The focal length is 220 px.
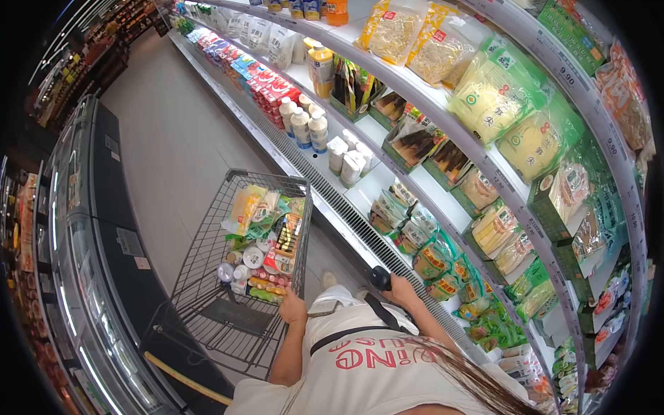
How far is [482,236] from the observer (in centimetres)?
58.5

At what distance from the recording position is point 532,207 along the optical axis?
0.308 metres

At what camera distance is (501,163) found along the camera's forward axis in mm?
341

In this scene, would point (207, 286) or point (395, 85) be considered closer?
point (395, 85)

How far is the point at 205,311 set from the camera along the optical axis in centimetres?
69.2

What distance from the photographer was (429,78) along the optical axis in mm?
382

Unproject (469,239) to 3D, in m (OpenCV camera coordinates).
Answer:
(0.454, 0.103, 0.608)

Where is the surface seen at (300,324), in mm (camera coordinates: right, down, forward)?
(-90, 328, 545)

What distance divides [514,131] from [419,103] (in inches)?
8.81

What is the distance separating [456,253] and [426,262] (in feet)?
0.458

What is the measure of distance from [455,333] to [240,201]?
1.259m

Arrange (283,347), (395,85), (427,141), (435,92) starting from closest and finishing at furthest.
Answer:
1. (435,92)
2. (395,85)
3. (283,347)
4. (427,141)

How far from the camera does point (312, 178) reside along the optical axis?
1.133m

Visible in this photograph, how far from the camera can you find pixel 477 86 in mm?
304

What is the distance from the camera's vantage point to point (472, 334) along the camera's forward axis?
32.09 inches

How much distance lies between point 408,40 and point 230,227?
3.012ft

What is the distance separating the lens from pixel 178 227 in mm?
1496

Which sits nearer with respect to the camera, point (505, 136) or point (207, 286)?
point (505, 136)

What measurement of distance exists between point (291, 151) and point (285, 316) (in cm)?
85.8

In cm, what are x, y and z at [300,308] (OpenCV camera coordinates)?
(-9.1, 29.2, 57.8)

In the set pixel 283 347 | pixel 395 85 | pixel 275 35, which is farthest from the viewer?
pixel 275 35

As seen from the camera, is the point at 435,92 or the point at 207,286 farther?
the point at 207,286

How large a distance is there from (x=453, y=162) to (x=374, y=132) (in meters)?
0.302
